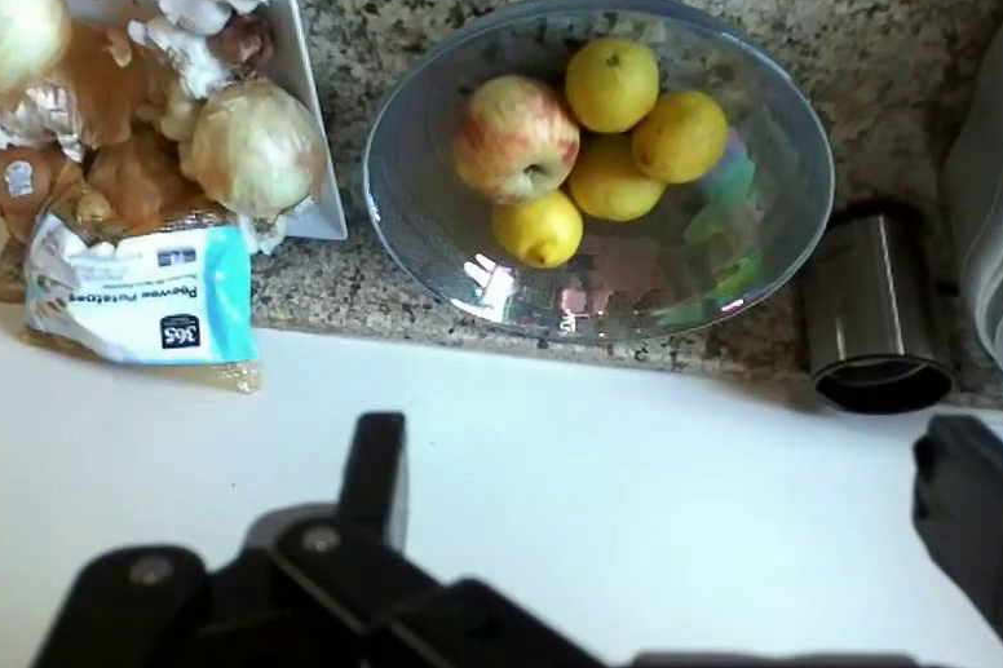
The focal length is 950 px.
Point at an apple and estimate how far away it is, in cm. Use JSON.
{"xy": [516, 132], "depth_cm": 60.8}
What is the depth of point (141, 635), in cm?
9.6
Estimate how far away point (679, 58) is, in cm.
58.5
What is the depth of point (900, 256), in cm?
67.5
